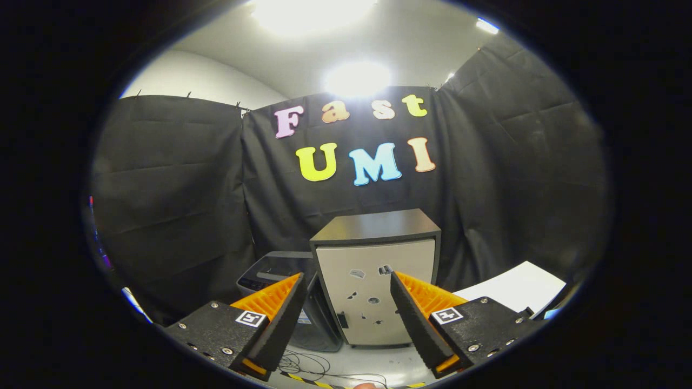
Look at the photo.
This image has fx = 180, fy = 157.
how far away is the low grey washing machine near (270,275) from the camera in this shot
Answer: around 66.6 cm
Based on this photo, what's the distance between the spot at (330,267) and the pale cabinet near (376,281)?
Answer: around 14.4 cm
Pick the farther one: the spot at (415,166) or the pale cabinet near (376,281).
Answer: the spot at (415,166)
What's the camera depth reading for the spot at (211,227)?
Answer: around 90.7 cm
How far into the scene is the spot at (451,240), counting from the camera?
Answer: around 115.2 cm
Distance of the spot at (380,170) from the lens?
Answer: around 124.3 cm
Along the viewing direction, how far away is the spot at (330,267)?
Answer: around 49.8 cm
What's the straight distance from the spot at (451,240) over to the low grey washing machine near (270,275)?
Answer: around 121.4 cm
